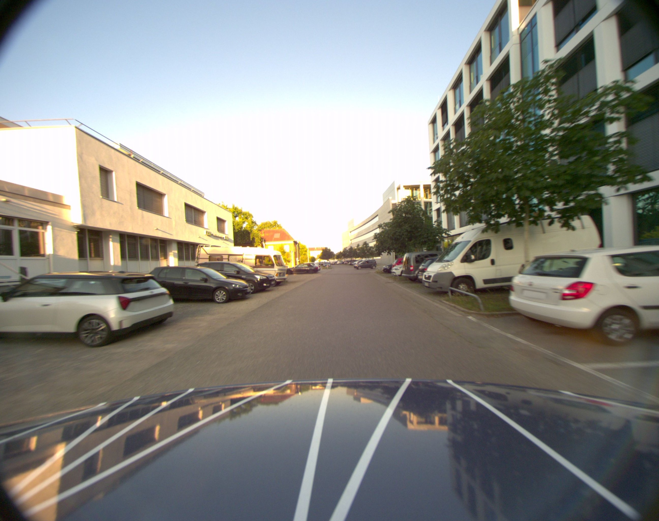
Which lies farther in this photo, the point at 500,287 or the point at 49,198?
the point at 49,198

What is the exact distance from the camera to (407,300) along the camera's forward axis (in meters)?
9.31

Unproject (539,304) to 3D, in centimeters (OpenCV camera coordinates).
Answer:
(372, 73, 413)

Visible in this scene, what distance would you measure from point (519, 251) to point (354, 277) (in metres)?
15.5

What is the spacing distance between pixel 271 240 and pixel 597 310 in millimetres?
46810

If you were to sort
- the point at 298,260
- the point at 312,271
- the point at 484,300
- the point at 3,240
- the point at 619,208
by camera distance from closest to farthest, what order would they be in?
the point at 484,300
the point at 619,208
the point at 3,240
the point at 312,271
the point at 298,260

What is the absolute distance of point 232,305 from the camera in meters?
9.51

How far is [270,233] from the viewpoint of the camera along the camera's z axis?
49474 mm

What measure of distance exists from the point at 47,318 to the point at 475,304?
10407 mm

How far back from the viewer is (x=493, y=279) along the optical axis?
7.89 metres

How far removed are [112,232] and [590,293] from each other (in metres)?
19.2

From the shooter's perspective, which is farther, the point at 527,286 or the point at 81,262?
the point at 81,262

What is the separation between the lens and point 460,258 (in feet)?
26.6

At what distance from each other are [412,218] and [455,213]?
361 inches

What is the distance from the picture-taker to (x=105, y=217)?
12570 millimetres

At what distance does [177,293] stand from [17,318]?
4.63 m

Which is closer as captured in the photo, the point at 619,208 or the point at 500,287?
the point at 500,287

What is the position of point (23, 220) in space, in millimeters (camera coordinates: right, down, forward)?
(-12433, -1705, 9374)

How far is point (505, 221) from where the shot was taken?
6949 millimetres

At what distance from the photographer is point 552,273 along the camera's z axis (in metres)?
4.21

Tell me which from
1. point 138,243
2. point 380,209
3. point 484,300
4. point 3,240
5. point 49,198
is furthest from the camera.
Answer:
point 380,209

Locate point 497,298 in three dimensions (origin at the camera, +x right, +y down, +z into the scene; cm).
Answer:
(593, 124, 822)

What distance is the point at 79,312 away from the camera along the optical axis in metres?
4.50
